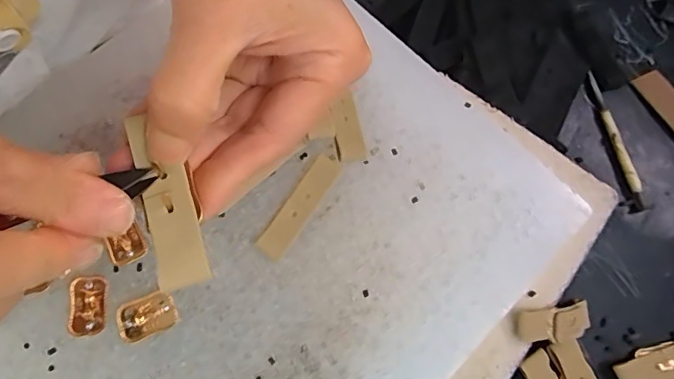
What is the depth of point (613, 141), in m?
0.309
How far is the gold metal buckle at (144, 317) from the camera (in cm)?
23.4
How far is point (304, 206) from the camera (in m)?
0.251
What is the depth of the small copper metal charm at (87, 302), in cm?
23.5
